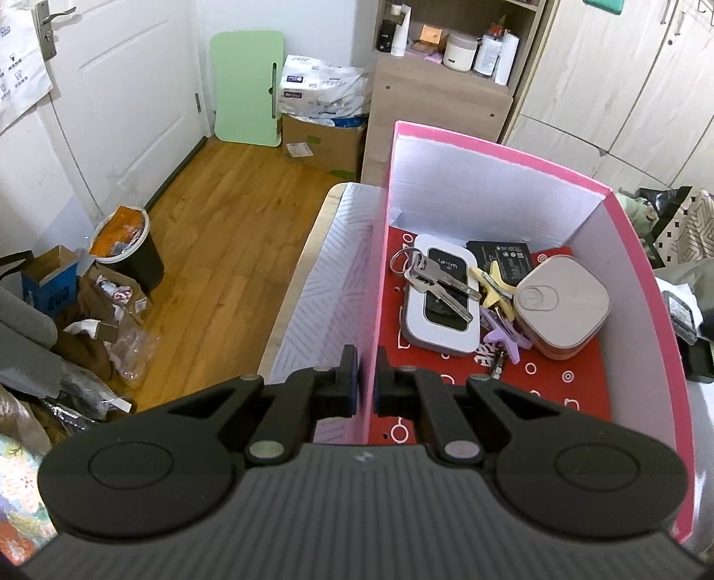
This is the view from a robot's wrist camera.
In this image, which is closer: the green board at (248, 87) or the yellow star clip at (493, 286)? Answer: In the depth comparison of the green board at (248, 87) and the yellow star clip at (493, 286), the closer one is the yellow star clip.
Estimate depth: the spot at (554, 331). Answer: Seen from the camera, the spot at (554, 331) lies at a depth of 21.5 cm.
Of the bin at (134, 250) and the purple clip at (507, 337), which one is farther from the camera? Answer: Measured from the camera, the farther of the purple clip at (507, 337) and the bin at (134, 250) is the bin.
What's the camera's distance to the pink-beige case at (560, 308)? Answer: Seen from the camera, the pink-beige case at (560, 308) lies at a depth of 22.3 cm.
